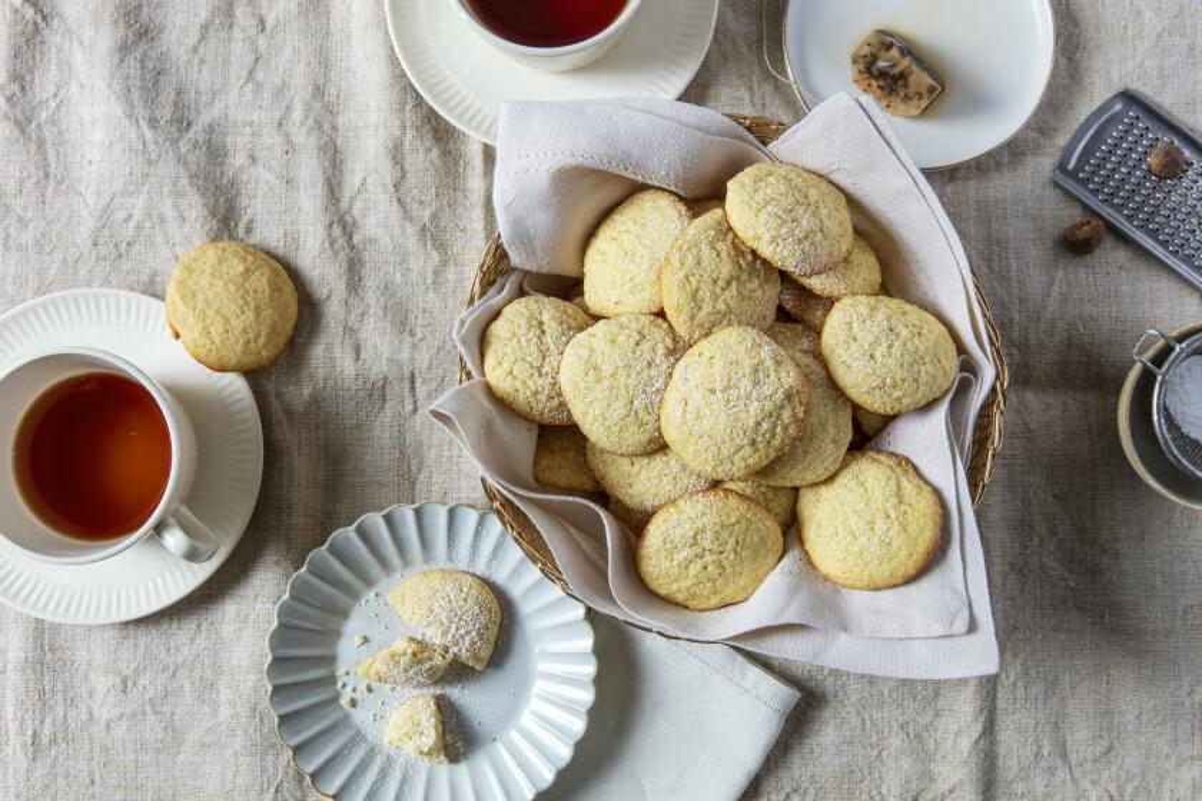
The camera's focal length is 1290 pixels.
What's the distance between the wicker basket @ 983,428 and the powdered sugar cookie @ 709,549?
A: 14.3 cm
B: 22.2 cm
A
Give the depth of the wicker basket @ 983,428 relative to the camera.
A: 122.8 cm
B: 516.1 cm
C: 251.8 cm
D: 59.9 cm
D
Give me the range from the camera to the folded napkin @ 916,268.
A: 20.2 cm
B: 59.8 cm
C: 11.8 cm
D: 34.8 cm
B
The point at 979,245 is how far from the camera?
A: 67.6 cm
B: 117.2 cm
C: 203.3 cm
A
